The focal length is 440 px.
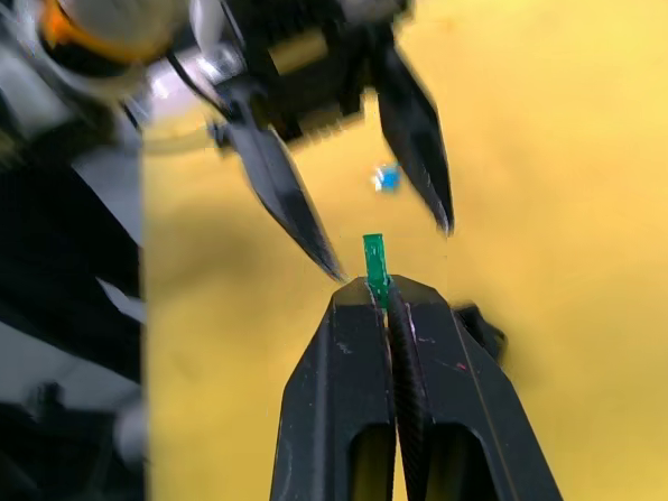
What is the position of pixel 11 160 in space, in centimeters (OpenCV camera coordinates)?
(-21.5, -6.0, 29.6)

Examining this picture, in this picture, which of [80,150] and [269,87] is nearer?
[269,87]

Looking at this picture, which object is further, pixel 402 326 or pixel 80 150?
pixel 80 150

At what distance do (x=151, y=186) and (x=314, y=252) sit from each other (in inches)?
13.72

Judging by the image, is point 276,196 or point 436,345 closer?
point 436,345

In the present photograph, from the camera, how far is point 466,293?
0.270 m

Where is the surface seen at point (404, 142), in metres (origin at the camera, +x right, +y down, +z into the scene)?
(0.024, -0.037, 0.151)

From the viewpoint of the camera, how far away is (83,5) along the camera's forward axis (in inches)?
8.46

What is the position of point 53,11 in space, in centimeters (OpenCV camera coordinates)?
(-14.3, -12.1, 22.6)

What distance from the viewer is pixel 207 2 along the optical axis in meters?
0.146

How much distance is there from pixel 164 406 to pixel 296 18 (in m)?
0.256

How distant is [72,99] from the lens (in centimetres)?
27.5

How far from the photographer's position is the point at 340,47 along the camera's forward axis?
155 millimetres

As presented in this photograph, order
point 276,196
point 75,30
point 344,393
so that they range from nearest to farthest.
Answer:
point 344,393, point 276,196, point 75,30

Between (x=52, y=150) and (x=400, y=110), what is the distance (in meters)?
0.253

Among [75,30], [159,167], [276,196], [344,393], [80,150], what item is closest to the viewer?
[344,393]

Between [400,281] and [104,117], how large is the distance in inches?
10.92

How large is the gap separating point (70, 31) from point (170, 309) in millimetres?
193

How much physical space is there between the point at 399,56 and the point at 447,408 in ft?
0.431

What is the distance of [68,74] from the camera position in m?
0.256

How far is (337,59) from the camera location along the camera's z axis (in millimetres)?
158

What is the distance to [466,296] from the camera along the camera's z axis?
0.268 metres

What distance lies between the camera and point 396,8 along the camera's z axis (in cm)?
14.5
